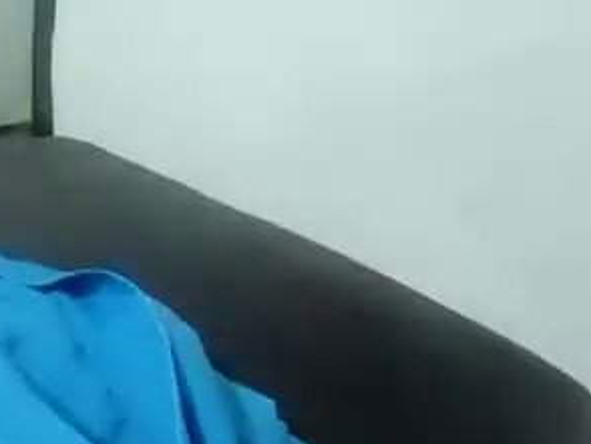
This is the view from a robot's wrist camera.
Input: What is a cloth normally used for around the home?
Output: Wiping, cleaning or drying things.
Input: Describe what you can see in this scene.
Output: A crumpled piece of bright blue material, which looks like cloth, lies at the lower left against a smooth dark grey surface. Beyond the dark surface is a large, plain pale area that looks like a wall or panel. A narrow dark vertical strip stands near the top left corner.
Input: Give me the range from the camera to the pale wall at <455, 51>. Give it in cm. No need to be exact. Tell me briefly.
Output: About 40 cm from the camera.
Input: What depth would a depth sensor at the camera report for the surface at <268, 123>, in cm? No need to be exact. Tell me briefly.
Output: That's 57 cm.
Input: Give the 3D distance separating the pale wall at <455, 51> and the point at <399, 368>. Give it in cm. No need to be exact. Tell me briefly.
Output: About 32 cm.
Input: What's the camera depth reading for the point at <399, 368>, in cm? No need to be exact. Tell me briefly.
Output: Somewhere near 33 cm.
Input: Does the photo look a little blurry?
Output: Yes, it's slightly blurry.
